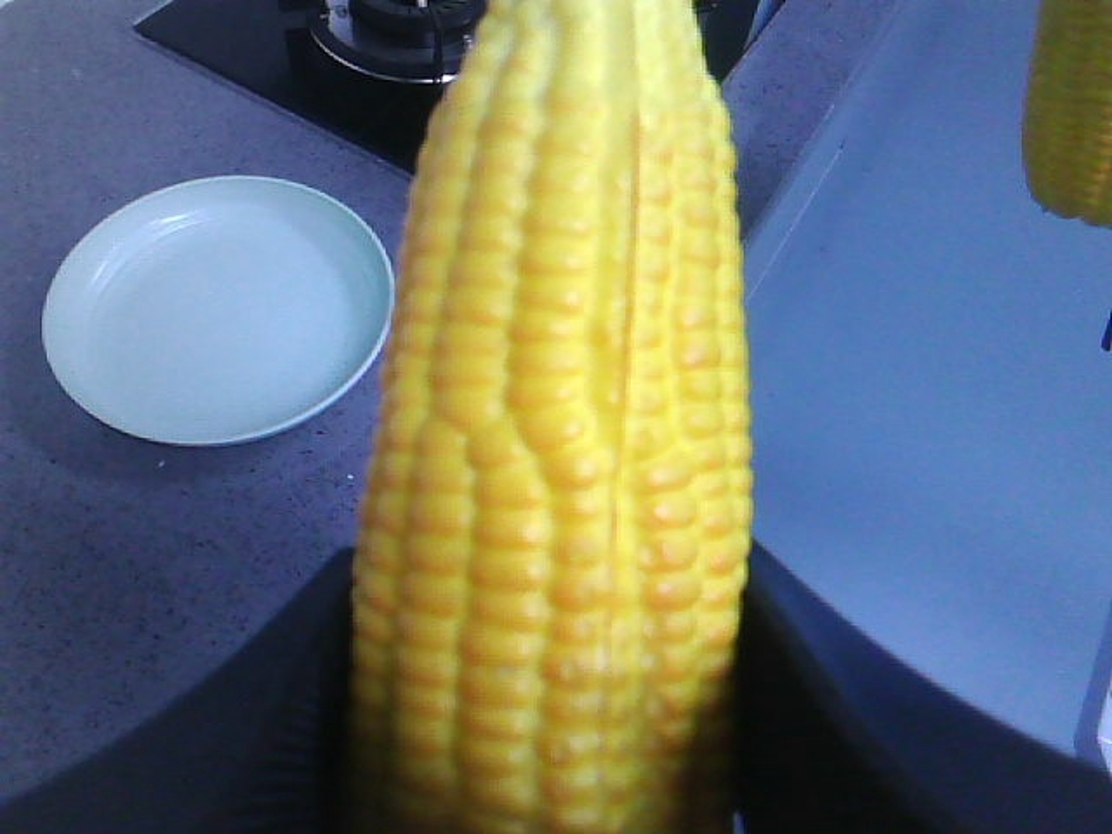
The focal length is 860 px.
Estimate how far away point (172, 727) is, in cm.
7.5
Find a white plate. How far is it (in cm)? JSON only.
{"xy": [218, 311], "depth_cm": 53.4}
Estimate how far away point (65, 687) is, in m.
0.41
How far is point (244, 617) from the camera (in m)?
0.44
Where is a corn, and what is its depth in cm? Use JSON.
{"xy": [553, 539], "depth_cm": 8.4}
